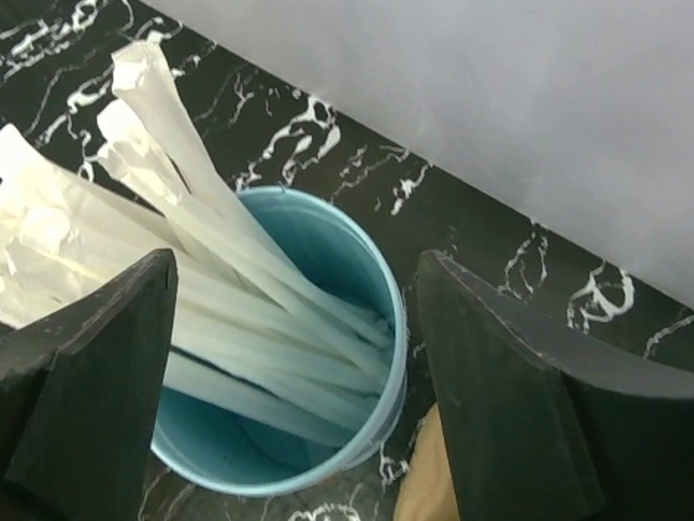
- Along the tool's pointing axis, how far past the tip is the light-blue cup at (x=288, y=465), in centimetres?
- The along-axis distance from the fingertips to the light-blue cup at (x=288, y=465) works out to 0.6 centimetres.
